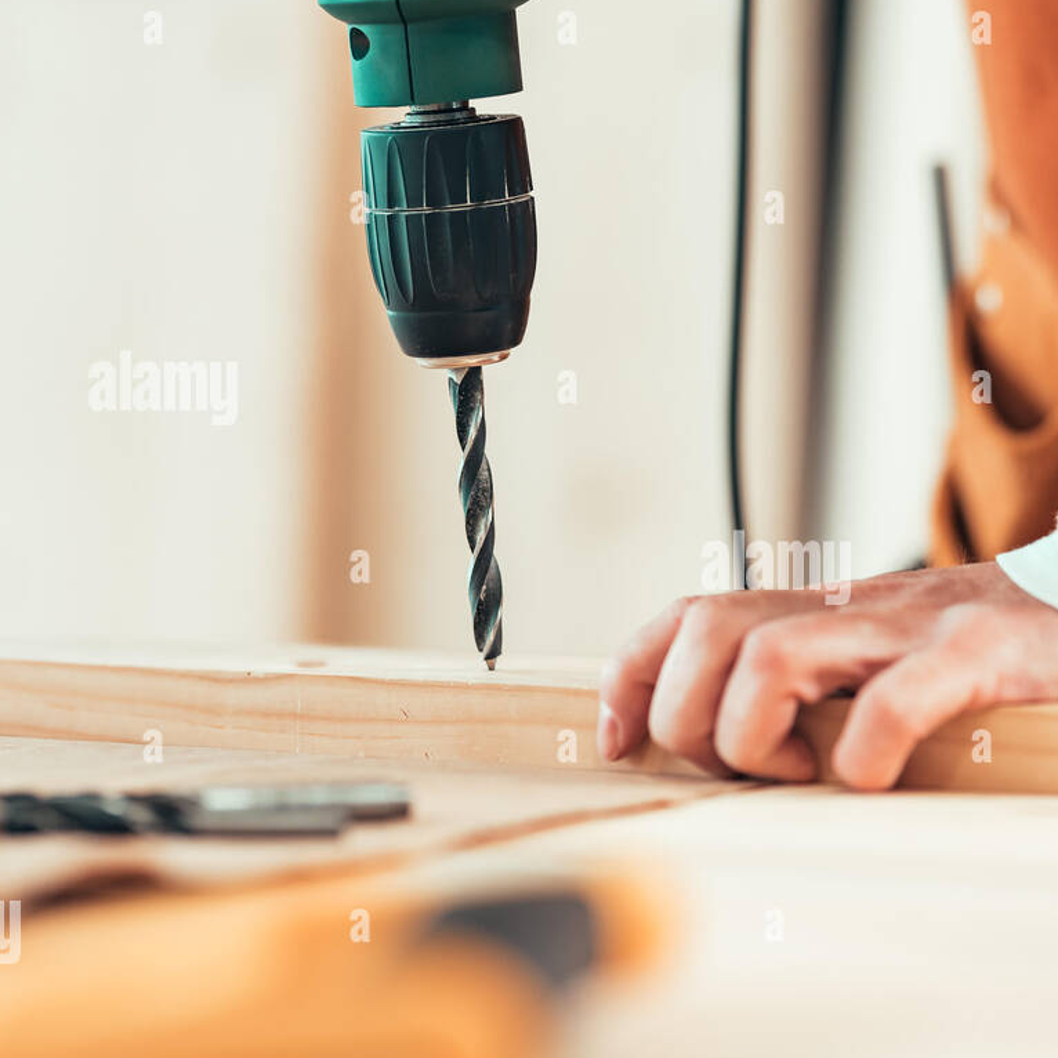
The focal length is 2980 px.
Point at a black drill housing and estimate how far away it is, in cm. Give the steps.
Position in the image: (452, 232)
Opposite edges: (441, 112), (464, 363)
Size in pixels = √((464 − 441)² + (363 − 112)²) = 252 px
Physical size ≈ 6.4 cm
Distance from the camera = focal length × physical size / size in pixels = 2980 × 6.4 / 252 = 75.7 cm
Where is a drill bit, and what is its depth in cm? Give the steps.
Position in the image: (478, 510)
Opposite edges: (468, 366), (493, 669)
Size in pixels = √((493 − 468)² + (669 − 366)²) = 304 px
Physical size ≈ 8.1 cm
Distance from the camera = focal length × physical size / size in pixels = 2980 × 8.1 / 304 = 79.4 cm
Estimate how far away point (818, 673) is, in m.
0.723
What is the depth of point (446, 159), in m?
0.755
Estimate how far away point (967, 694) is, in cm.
71.8
